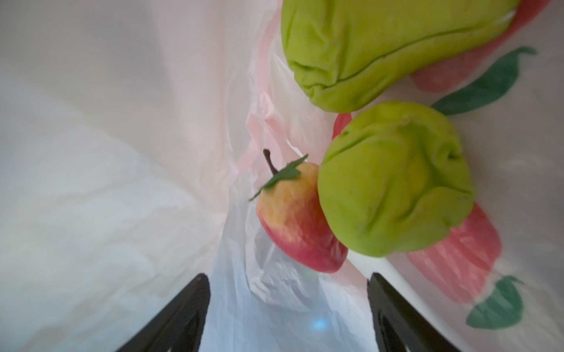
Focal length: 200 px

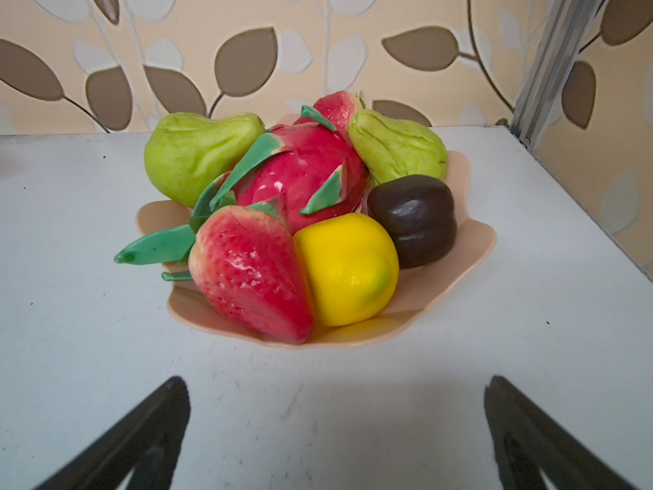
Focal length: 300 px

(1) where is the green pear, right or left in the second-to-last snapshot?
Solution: right
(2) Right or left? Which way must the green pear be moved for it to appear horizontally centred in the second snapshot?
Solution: right
